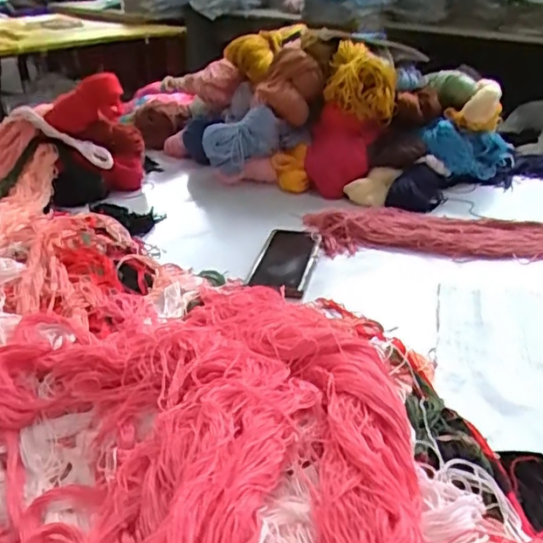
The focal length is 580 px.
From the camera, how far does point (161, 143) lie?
122.4cm

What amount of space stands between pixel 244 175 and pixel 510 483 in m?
0.690

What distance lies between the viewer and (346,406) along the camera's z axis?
0.410 m

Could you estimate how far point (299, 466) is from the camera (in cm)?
39.5

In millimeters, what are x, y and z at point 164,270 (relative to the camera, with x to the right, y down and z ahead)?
(-131, -2, 710)

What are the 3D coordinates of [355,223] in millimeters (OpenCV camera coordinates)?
(120, -69, 824)

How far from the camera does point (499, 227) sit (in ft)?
2.718

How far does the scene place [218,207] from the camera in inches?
38.02

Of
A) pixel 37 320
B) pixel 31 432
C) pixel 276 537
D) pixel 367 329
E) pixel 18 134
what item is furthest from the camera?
pixel 18 134

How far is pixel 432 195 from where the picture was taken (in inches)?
36.57

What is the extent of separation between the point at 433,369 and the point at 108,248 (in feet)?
1.360

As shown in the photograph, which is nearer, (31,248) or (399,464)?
(399,464)

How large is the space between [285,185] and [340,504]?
691 millimetres

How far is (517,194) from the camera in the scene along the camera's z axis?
1001 millimetres

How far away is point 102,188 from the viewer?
0.989 meters

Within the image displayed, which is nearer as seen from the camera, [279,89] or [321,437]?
[321,437]

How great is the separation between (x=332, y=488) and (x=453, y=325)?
12.94 inches

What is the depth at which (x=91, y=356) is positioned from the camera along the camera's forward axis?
0.488 metres

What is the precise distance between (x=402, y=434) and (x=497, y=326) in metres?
0.288

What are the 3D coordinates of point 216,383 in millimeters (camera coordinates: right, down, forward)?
(-39, 80, 416)

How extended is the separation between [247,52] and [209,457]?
2.726 ft

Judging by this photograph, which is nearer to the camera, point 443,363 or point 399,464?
point 399,464

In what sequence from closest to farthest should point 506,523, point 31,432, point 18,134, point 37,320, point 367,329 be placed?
point 506,523
point 31,432
point 37,320
point 367,329
point 18,134
